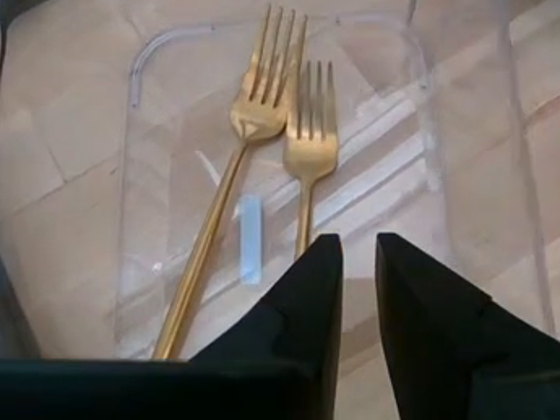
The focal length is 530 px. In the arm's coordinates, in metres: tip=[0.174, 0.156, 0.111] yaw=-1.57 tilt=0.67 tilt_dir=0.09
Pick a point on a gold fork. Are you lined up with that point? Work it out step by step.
Gold fork: pixel (310, 148)
Spot straight below the gripper: (352, 294)
Gap right in the picture ≈ -0.017 m
Gap up in the picture ≈ 0.065 m
Picture right, in the arm's axes = (cos(yaw), sin(yaw)) = (cos(-1.57), sin(-1.57)) = (0.001, -1.000)
Picture up, in the arm's axes = (-sin(yaw), cos(yaw)) = (1.000, 0.001)
Move = gap right × picture right + gap up × picture up = -0.017 × (0.001, -1.000) + 0.065 × (1.000, 0.001) = (0.065, 0.017) m
Goal = tip + move = (0.174, 0.156) + (0.065, 0.017) = (0.239, 0.173) m
Distance to move = √(0.065² + 0.017²) = 0.067 m
Lined up (within 0.02 m)? 0.067 ≥ 0.02, so no
